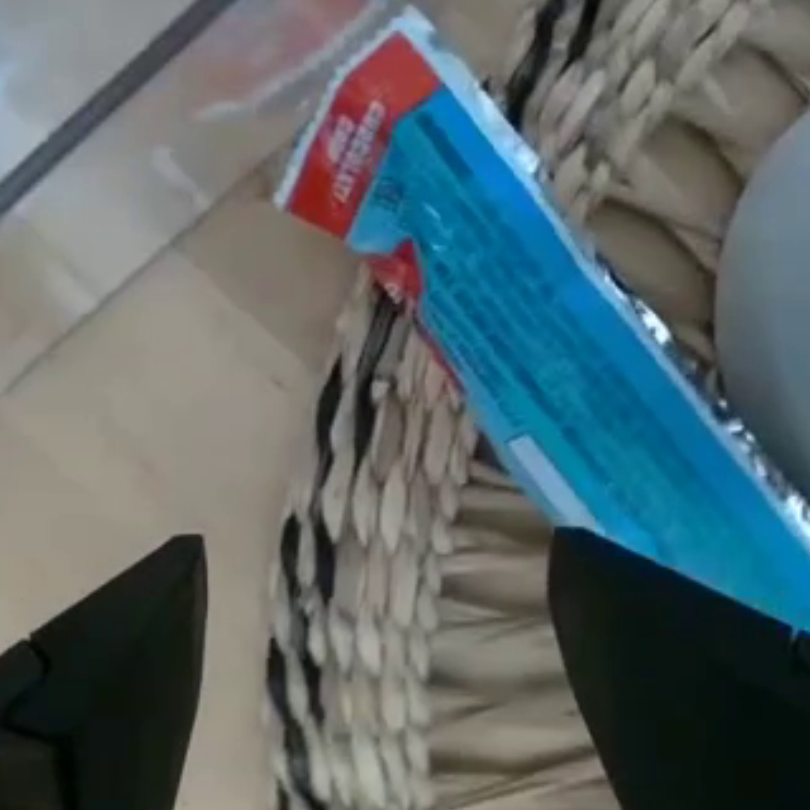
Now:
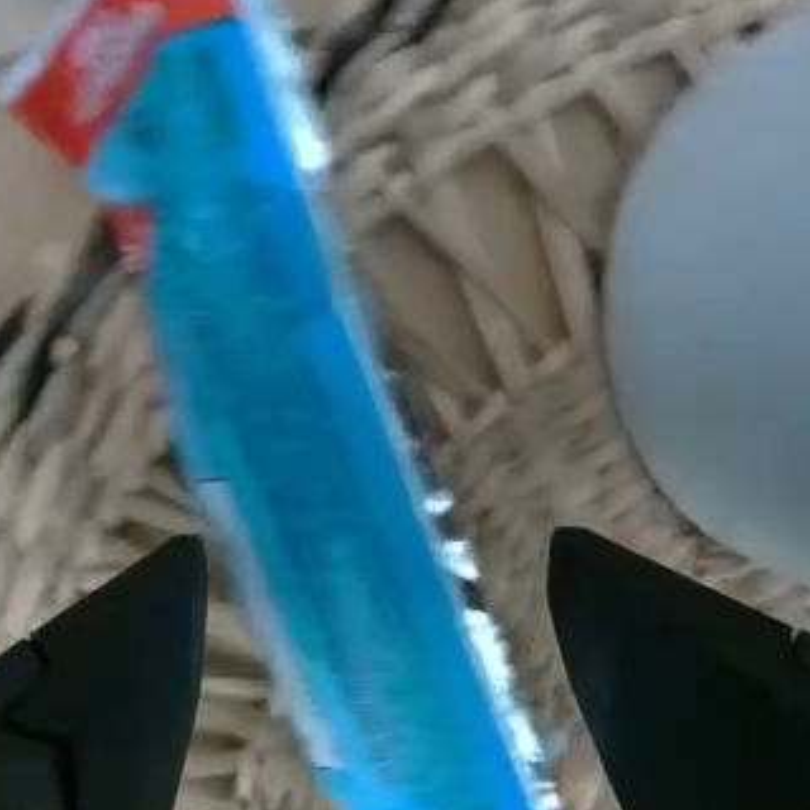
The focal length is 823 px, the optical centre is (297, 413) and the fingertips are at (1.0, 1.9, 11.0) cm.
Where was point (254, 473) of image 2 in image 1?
[551, 419]
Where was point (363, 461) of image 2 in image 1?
[639, 381]
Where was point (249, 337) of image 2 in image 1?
[519, 314]
